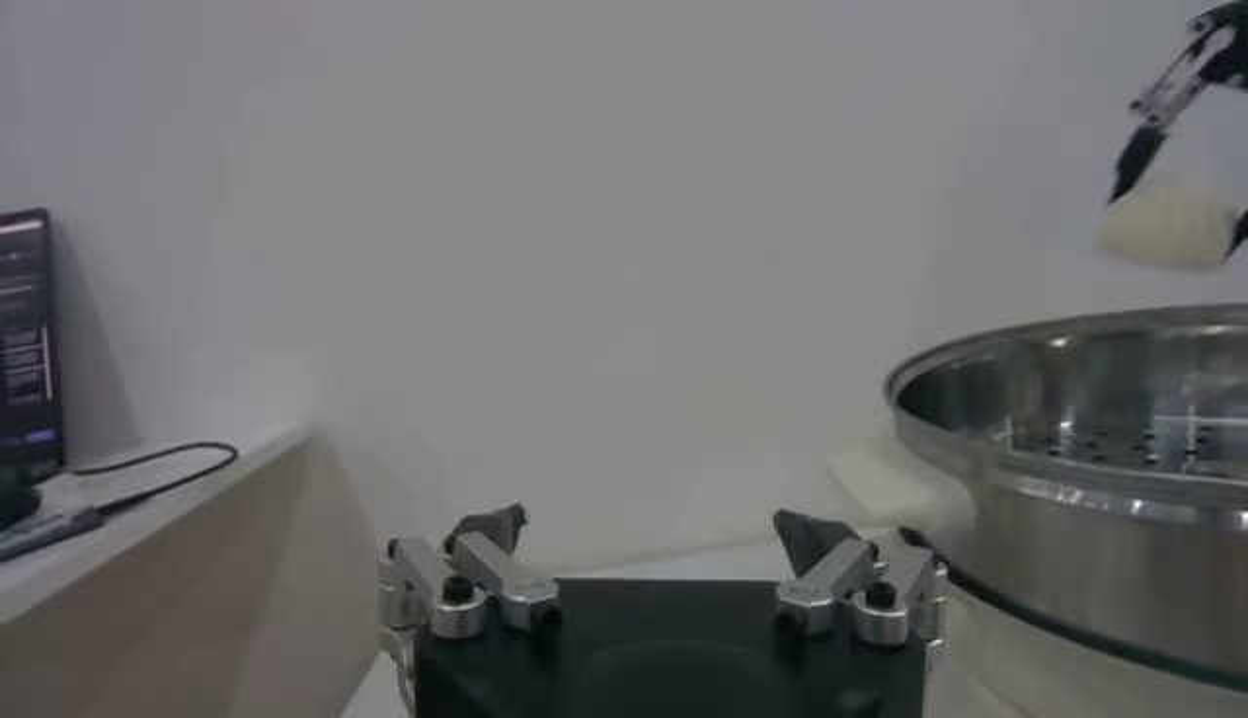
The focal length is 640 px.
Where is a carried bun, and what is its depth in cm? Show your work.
Pixel: (1163, 221)
Opposite edges: (1164, 269), (1174, 179)
Span in pixels = √((1174 − 1164)² + (269 − 179)²) = 91 px
Physical span ≈ 5.3 cm
Distance = focal length × physical span ÷ span in pixels = 640 × 5.3 ÷ 91 = 37.3 cm
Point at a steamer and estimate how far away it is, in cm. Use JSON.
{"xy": [1091, 469], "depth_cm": 22.9}
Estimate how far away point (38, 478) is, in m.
0.594
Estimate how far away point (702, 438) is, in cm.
64.4
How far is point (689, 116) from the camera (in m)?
0.600
